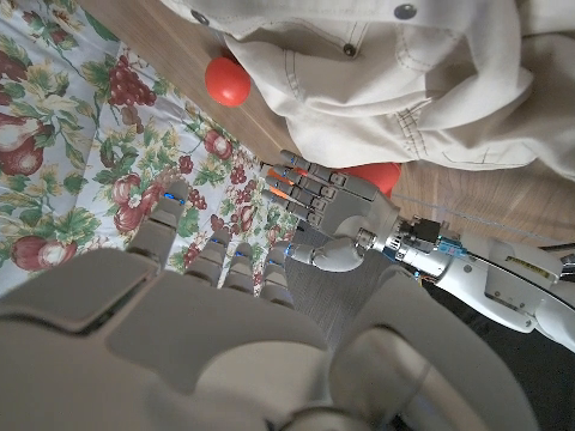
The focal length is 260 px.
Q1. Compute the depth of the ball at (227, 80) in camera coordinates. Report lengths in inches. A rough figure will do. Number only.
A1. 14

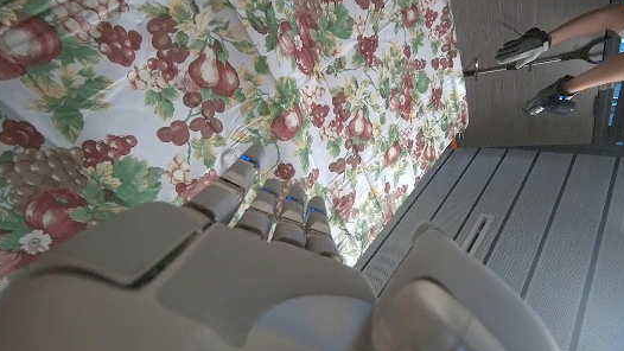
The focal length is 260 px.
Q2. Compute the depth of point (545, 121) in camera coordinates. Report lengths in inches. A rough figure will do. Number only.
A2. 68

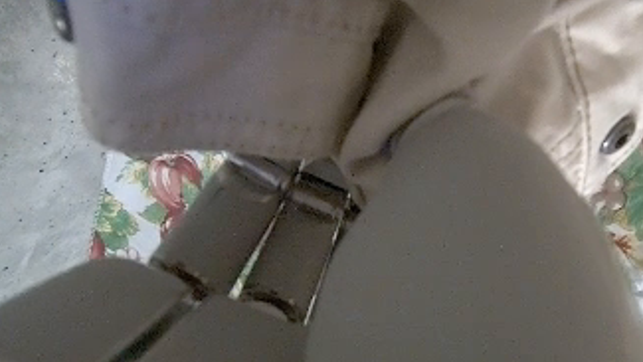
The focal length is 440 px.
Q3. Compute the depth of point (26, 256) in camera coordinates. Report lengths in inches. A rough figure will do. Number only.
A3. 27

